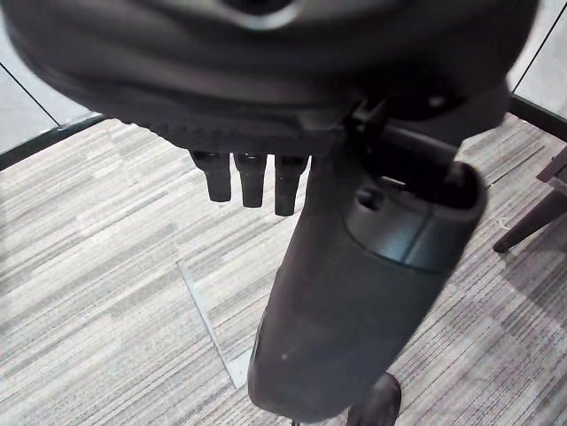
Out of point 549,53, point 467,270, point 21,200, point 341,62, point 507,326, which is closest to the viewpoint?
point 341,62

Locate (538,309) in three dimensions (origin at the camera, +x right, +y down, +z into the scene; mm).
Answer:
(507, 171, 524)

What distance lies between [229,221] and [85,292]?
1.314 ft

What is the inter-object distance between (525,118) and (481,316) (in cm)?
64.4

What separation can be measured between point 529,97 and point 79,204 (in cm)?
138.6

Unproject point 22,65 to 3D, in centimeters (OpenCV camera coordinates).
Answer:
(-83.4, -50.3, 81.6)

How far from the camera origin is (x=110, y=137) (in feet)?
3.227

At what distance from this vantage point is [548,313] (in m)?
0.518

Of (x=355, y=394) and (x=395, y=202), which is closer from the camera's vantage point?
(x=395, y=202)

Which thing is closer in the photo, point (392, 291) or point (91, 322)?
point (392, 291)

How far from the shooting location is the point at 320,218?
8.5 centimetres

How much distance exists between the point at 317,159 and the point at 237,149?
24 mm

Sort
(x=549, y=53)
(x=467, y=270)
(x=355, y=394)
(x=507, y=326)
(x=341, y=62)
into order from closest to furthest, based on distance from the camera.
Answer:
(x=341, y=62), (x=355, y=394), (x=507, y=326), (x=467, y=270), (x=549, y=53)

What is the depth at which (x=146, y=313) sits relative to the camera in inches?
24.42

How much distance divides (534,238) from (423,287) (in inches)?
28.90

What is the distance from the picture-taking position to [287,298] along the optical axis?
11.7 cm

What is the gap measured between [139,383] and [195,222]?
0.389 metres

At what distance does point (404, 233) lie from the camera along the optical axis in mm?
70

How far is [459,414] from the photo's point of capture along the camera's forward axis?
462mm

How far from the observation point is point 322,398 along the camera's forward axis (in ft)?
0.412

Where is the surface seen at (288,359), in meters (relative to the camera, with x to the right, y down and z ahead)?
(0.002, 0.062, 0.120)

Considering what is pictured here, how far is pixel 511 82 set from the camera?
773 mm

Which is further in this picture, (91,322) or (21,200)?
(21,200)
